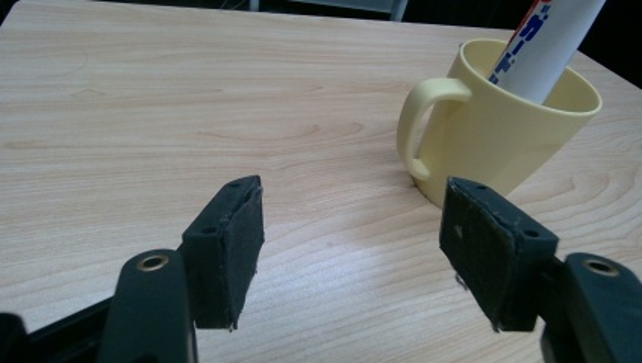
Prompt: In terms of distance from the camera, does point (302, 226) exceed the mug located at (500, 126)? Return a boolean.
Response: True

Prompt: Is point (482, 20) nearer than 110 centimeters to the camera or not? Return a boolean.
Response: False

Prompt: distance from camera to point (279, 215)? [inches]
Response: 8.5 inches, roughly.

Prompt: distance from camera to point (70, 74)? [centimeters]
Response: 26.9 centimeters or so.

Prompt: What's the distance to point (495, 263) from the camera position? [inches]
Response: That's 3.0 inches.

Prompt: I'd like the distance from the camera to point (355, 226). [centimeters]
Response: 22.2 centimeters from the camera.

